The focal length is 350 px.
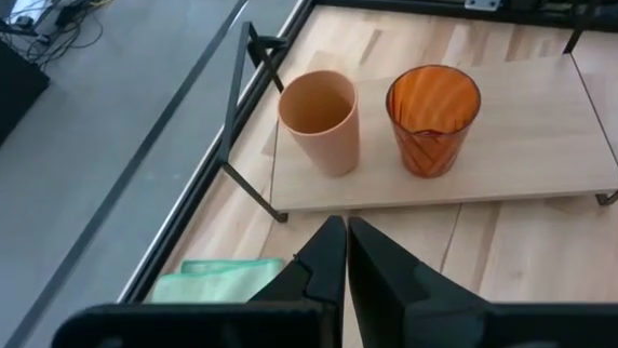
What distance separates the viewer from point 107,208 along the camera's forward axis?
1.76 meters

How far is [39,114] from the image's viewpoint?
2.25 m

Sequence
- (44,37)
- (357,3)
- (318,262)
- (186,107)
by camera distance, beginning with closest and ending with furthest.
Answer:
(318,262), (357,3), (186,107), (44,37)

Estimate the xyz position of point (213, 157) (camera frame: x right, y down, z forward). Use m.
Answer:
(-0.155, -0.027, 0.570)

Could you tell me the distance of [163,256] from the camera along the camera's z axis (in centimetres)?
51.6

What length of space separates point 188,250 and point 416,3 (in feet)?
1.81

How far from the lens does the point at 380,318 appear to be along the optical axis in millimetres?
68

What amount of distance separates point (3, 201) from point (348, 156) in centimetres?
236.5

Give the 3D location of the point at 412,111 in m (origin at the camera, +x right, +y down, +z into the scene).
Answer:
(0.120, -0.072, 0.405)

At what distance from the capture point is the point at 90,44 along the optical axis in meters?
2.46

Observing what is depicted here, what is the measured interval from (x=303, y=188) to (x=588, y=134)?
0.34m

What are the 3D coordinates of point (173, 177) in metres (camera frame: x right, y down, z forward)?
(-0.669, 0.019, 1.731)

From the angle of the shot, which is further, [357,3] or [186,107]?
[186,107]

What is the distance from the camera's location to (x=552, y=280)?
0.38 metres

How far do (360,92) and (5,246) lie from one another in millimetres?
2165

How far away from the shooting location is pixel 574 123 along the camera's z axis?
40.5cm

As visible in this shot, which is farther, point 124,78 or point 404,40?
point 124,78

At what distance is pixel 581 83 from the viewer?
1.394 ft

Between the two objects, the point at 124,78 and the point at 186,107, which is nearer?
the point at 186,107

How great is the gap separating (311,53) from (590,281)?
0.52m

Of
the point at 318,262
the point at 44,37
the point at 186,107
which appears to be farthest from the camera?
the point at 44,37

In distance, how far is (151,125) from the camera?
1.94 m

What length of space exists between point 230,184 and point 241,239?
9.4cm
